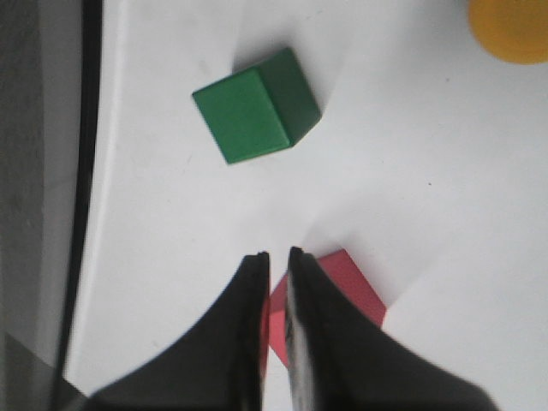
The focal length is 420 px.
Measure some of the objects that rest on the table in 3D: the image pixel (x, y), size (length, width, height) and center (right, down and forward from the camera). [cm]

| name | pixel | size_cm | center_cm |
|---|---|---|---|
| green block | [265, 107] | [4.7, 4.4, 4.9] | [-0.5, -5.8, 23.7] |

